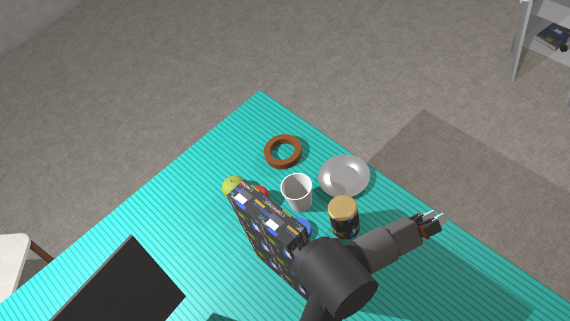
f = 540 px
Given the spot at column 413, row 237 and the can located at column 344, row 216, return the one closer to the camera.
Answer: spot at column 413, row 237
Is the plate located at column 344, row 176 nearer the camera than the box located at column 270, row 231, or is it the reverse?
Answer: box
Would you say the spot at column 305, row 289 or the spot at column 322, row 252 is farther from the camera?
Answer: spot at column 305, row 289
